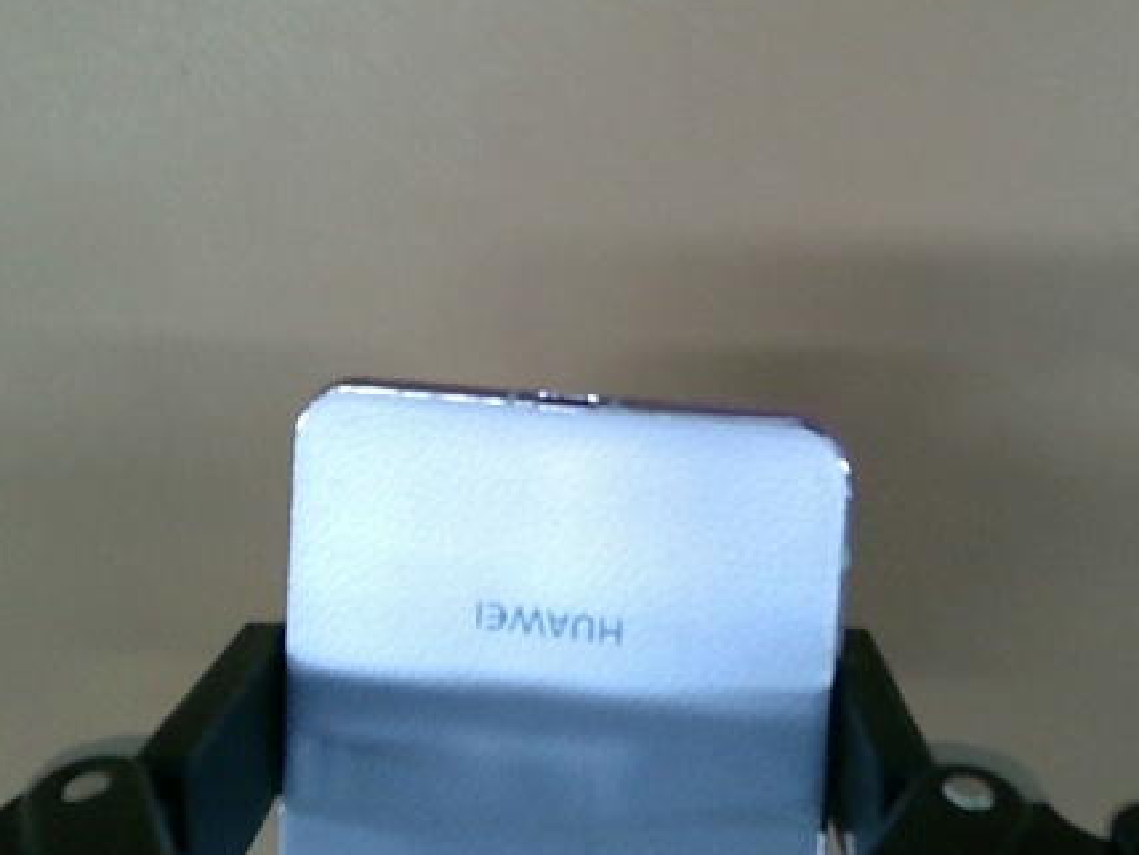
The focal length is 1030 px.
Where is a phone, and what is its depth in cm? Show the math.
Position in the image: (565, 605)
Edges: (288, 652), (830, 676)
Apparent size = √((830 - 288)² + (676 - 652)²) = 543 px
True size ≈ 7.1 cm
Distance = focal length × true size / apparent size = 1030 × 7.1 / 543 = 13.5 cm
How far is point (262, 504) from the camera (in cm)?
28.9
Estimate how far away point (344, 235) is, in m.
0.279
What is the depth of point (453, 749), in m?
0.134
